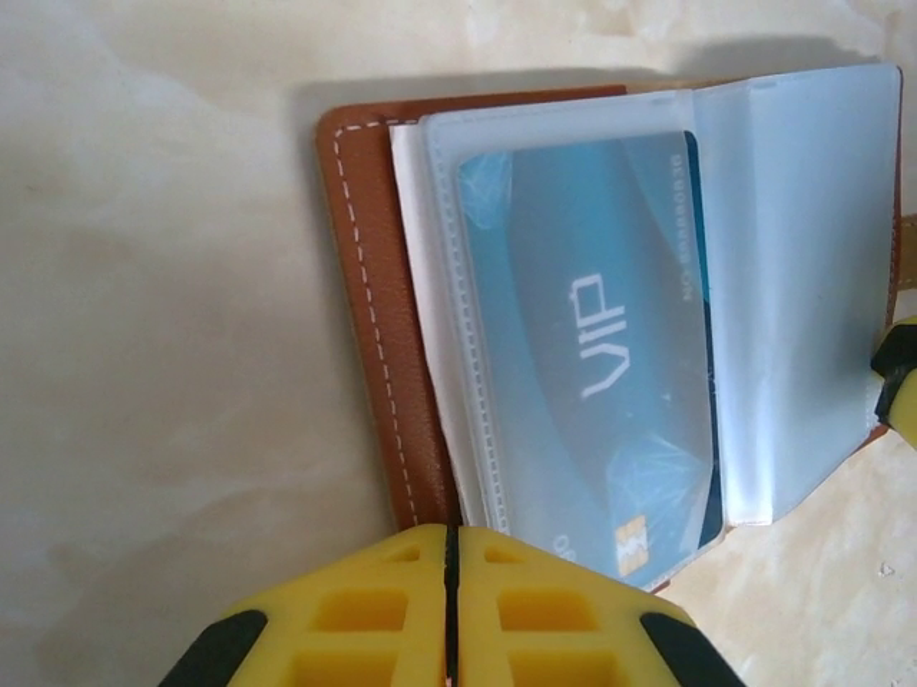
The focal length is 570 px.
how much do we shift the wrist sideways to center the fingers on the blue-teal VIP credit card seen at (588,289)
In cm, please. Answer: 2.2 centimetres right
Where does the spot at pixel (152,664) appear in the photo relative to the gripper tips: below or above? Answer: Below
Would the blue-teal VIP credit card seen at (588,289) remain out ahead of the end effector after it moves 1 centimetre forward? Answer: Yes
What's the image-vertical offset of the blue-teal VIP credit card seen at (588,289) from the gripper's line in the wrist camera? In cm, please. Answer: 3.9 centimetres up
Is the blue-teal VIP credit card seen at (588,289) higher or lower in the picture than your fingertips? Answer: Higher
